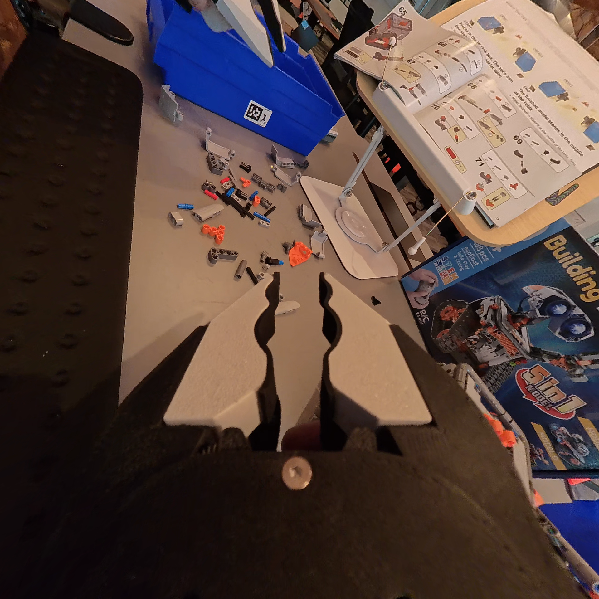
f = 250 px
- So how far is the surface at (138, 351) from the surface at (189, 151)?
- Around 27.1 cm, point to point.
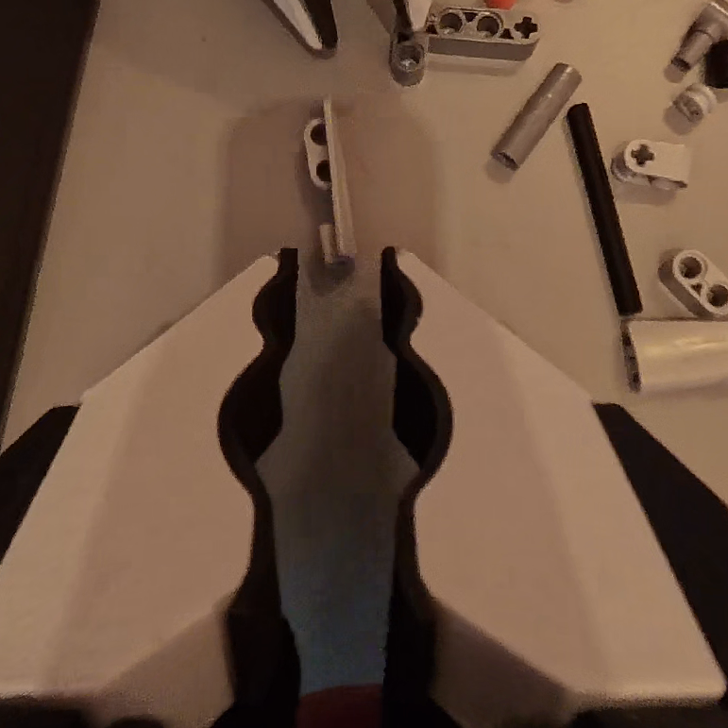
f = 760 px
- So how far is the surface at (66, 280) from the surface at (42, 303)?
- Around 0.7 cm, point to point.
